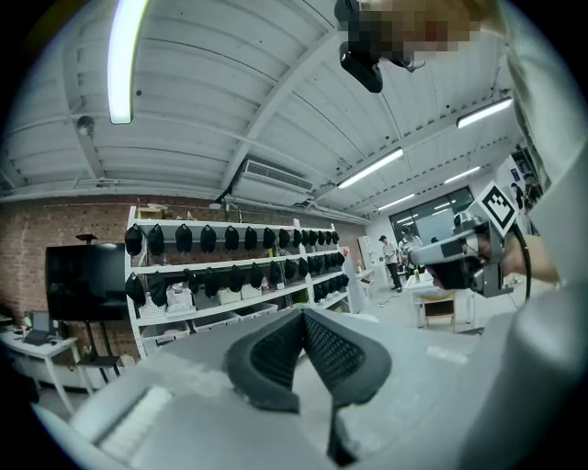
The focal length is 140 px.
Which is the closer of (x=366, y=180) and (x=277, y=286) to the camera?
(x=277, y=286)

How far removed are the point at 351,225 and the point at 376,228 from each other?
1091mm

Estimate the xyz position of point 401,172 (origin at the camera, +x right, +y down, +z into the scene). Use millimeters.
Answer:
(2379, -1544, 2522)

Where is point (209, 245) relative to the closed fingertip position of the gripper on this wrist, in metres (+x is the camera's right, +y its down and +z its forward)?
(-0.824, -0.001, 1.054)

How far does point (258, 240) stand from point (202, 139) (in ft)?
5.220

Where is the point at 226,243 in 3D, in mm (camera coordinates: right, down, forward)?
(-707, 38, 1307)

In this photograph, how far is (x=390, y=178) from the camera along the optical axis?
2.765 metres

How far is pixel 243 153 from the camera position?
4.689ft

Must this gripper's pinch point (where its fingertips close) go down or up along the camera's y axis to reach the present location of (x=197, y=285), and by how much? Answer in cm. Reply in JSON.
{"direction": "down", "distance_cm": 35.0}

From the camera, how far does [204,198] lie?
1822mm

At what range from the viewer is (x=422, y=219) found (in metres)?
3.769

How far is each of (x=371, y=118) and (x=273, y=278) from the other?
234.2cm

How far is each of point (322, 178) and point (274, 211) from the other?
3.773 ft

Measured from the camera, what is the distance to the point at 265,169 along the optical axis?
173.2cm

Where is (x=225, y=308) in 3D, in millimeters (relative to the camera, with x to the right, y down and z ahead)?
(-663, 642, 1130)

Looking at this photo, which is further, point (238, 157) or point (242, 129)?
point (238, 157)

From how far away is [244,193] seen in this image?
2.023 metres

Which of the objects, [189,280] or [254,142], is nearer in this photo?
[189,280]

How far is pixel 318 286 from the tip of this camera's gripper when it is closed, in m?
1.947

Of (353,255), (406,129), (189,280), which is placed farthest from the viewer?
(353,255)

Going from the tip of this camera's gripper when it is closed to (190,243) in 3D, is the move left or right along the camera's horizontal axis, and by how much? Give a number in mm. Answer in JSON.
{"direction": "left", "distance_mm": 957}

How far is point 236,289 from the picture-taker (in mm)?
1234

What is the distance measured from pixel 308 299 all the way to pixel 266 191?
1.744 m

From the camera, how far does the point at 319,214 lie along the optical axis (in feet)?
10.690

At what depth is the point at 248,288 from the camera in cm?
143.0

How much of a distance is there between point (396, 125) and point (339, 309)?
3146 millimetres

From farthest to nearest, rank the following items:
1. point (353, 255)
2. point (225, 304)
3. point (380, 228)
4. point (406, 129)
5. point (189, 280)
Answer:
point (380, 228)
point (353, 255)
point (406, 129)
point (225, 304)
point (189, 280)
